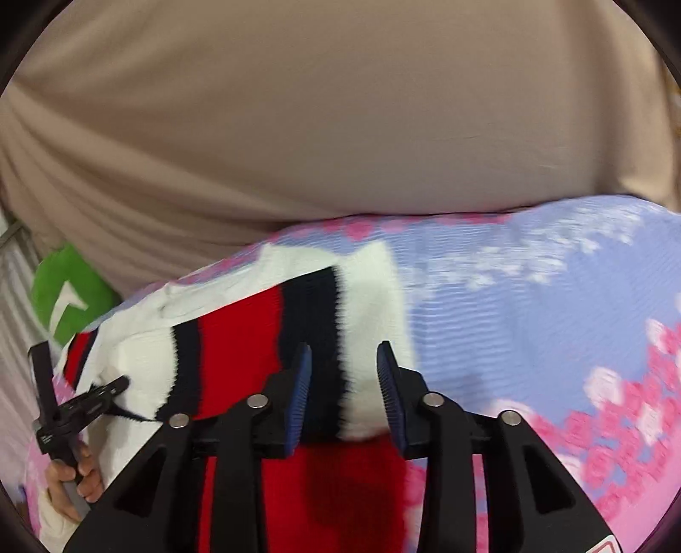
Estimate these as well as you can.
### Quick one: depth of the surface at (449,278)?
About 21.8 centimeters from the camera.

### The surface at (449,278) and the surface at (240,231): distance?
They're about 31.2 centimeters apart.

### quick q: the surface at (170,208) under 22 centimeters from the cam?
No

